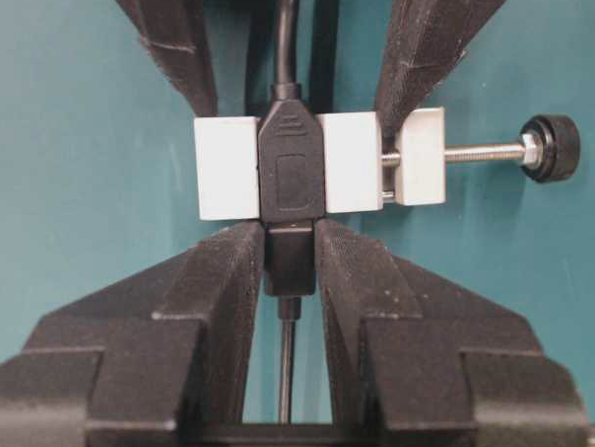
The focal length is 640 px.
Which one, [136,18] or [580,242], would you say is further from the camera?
[580,242]

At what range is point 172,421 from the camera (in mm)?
66

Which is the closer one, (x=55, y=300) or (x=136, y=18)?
(x=136, y=18)

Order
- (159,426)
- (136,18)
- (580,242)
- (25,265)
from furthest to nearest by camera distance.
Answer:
(580,242), (25,265), (136,18), (159,426)

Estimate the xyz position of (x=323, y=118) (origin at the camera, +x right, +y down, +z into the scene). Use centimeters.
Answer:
(0.7, -2.8, 17.1)

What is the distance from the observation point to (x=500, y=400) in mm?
69

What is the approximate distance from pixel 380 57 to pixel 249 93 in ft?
0.13

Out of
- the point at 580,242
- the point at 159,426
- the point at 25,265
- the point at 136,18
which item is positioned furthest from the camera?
the point at 580,242

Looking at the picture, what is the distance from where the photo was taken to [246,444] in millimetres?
72

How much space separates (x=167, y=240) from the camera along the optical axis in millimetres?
174

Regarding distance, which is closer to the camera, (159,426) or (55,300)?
(159,426)

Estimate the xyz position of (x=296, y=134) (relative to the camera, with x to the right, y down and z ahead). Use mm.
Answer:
(0, -23, 168)

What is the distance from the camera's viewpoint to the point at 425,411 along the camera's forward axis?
67 millimetres

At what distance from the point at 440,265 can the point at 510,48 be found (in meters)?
0.07

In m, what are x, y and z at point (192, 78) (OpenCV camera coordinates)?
(-0.023, -0.032, 0.140)

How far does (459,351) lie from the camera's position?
0.08 metres

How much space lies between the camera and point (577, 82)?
190 mm

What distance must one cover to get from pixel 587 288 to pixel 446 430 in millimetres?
151

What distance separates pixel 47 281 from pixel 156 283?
3.33 inches

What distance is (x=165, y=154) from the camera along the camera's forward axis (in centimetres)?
17.2

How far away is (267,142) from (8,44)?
7.0 cm

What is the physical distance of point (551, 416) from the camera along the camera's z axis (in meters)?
0.07

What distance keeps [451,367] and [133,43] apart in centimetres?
12.9
